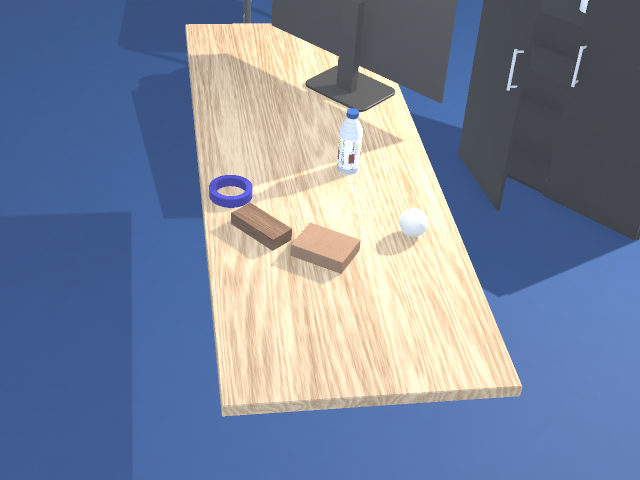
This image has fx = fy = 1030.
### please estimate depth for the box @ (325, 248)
The box @ (325, 248) sits about 2.31 m away.

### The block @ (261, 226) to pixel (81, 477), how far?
Around 0.90 m, point to point.

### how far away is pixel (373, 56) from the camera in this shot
It's roughly 2.83 m from the lens.

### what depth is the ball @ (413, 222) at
Depth: 2.37 m.

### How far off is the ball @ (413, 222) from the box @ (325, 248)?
That's roughly 0.22 m.

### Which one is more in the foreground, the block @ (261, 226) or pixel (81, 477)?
The block @ (261, 226) is closer to the camera.

